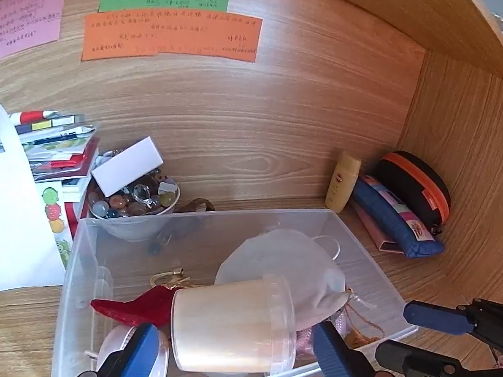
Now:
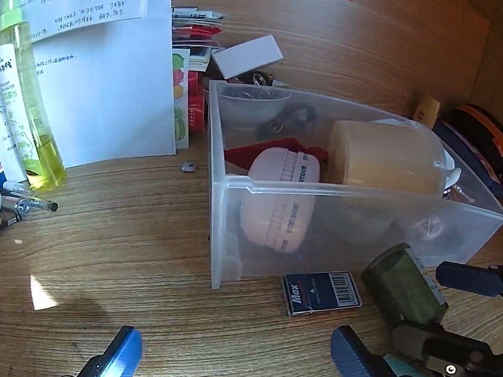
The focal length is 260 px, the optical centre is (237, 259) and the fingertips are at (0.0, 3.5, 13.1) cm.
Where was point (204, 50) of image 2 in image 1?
[75, 179]
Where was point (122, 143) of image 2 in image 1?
[25, 274]
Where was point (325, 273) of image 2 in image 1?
out of view
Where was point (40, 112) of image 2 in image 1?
out of view
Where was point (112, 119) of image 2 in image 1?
[10, 256]
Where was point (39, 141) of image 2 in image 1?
out of view
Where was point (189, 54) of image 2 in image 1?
[62, 186]
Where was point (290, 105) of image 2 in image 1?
[175, 217]
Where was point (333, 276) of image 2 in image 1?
out of view
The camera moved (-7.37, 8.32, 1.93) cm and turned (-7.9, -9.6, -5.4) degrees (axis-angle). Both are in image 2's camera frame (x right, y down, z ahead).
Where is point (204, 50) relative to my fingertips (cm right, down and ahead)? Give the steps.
Match in image 1: (75, 179)
Lens distortion: too large to triangulate
Estimated depth ≈ 18.5 cm
Right of the camera ≈ -3.0 cm
Down from the camera ≈ -19.7 cm
Offset = (right, down, depth) − fingertips = (-3.0, -19.7, 18.5) − (0.0, 3.5, 13.1) = (-3.0, -23.2, 5.4) cm
Between the fingers? no
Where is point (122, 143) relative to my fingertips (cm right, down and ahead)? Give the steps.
Match in image 1: (25, 274)
Lens distortion: too large to triangulate
Estimated depth ≈ 22.3 cm
Right of the camera ≈ -11.5 cm
Down from the camera ≈ -11.6 cm
Offset = (right, down, depth) − fingertips = (-11.5, -11.6, 22.3) − (0.0, 3.5, 13.1) = (-11.5, -15.1, 9.2) cm
Between the fingers? no
